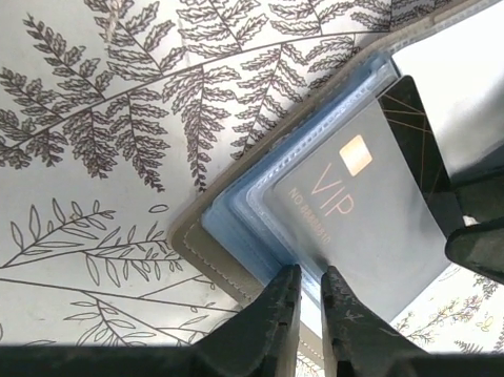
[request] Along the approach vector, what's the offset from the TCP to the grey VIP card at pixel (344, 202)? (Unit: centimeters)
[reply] 1.6 cm
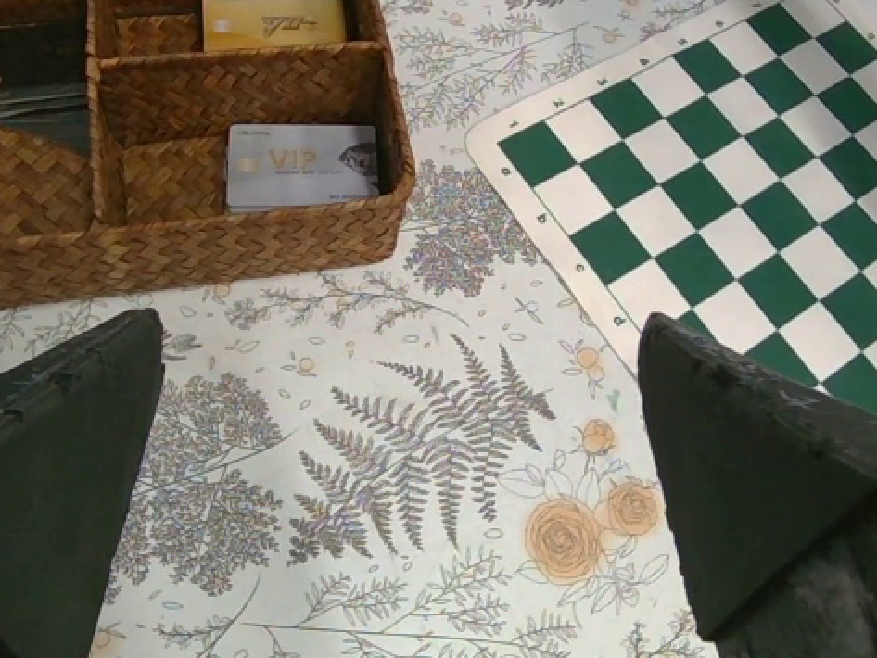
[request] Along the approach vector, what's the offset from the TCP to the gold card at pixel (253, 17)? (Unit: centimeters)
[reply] 32.9 cm
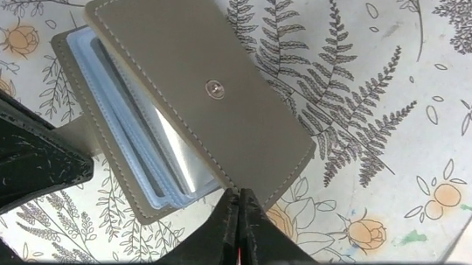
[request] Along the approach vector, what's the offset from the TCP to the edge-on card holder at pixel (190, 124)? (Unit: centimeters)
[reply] 2.3 cm
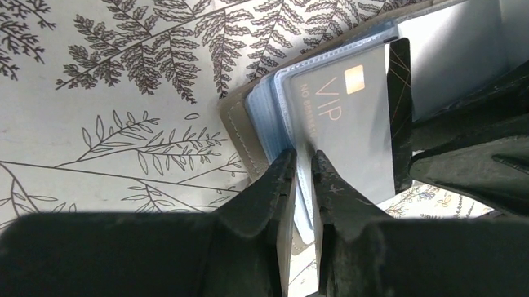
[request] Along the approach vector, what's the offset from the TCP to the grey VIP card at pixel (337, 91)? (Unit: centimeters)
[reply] 1.6 cm
